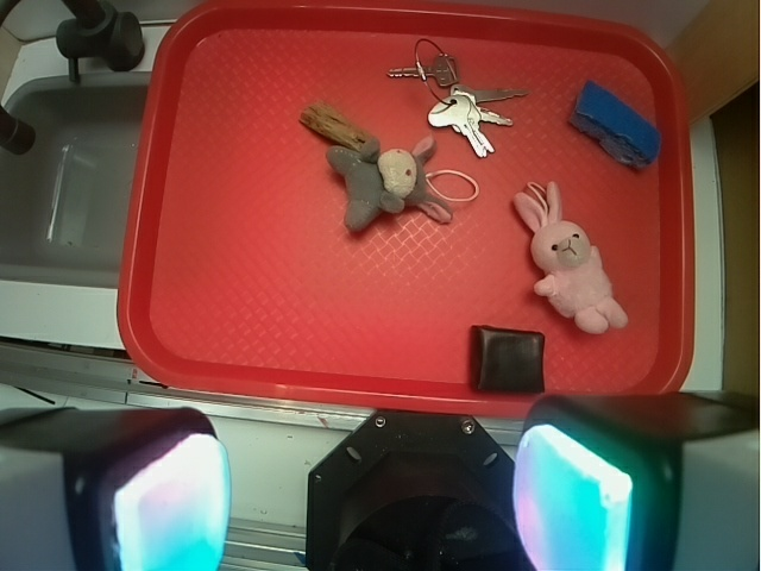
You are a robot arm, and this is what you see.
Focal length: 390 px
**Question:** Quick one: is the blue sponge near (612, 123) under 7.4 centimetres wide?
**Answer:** yes

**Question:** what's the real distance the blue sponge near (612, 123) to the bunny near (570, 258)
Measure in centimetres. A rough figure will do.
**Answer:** about 11 centimetres

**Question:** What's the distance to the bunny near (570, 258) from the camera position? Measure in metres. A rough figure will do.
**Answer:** about 0.26 metres

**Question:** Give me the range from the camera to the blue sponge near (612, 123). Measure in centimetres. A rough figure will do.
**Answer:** about 28 centimetres

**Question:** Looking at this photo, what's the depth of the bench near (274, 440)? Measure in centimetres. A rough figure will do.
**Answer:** about 29 centimetres

